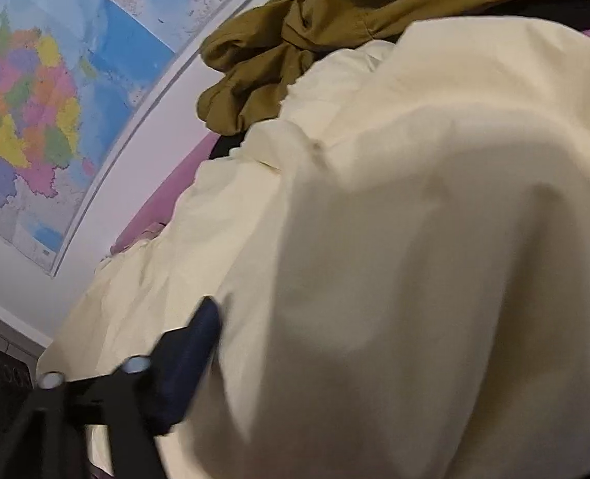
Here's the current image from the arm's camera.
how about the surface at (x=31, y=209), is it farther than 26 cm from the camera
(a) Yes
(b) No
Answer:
a
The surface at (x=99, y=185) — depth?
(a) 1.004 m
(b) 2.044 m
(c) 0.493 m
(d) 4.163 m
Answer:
c
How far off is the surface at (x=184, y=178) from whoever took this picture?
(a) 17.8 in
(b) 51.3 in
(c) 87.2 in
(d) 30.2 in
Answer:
a
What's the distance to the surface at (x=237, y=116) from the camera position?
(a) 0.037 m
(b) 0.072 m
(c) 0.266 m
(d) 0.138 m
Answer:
c
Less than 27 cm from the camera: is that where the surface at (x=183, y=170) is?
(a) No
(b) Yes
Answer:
a
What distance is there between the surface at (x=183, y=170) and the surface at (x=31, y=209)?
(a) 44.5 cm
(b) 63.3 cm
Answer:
a
